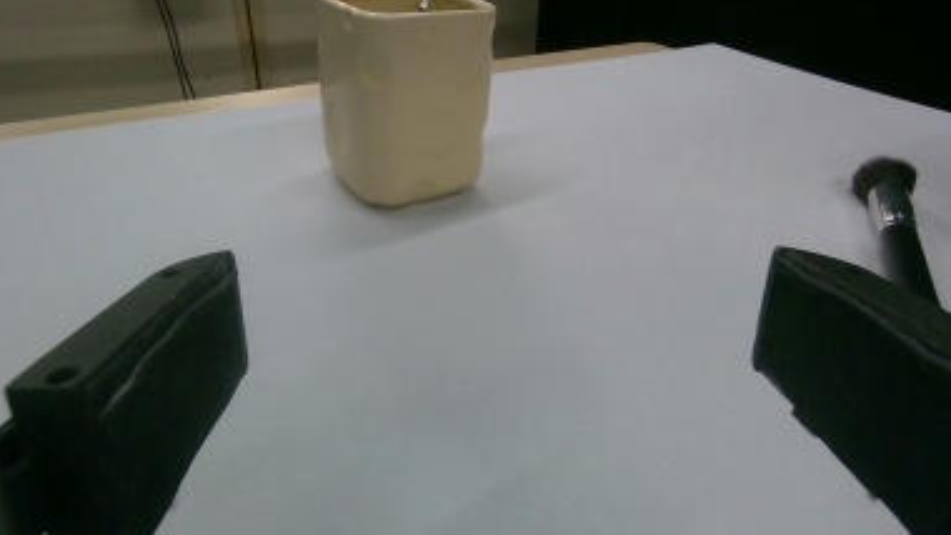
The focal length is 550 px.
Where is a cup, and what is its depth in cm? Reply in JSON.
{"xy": [406, 58], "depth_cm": 26.6}
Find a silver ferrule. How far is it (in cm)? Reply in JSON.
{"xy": [889, 201], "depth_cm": 32.5}
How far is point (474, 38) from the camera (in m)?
0.280
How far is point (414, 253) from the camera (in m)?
0.283
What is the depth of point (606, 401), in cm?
20.9
